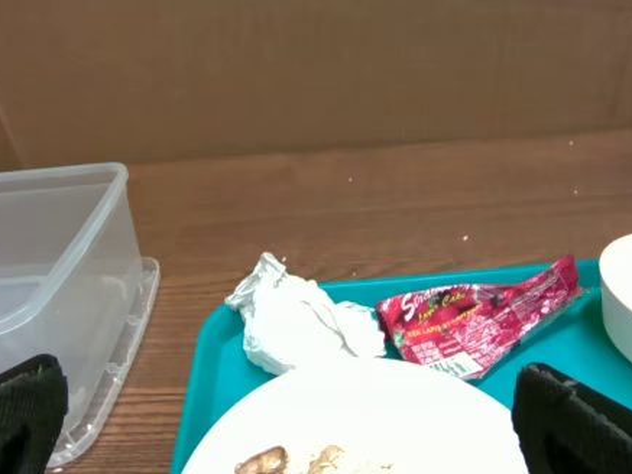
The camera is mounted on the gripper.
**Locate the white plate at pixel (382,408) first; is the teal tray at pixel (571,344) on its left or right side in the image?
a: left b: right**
b

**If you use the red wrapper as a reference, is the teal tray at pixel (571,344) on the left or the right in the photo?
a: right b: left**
a

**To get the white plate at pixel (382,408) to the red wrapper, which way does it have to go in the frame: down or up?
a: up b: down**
a

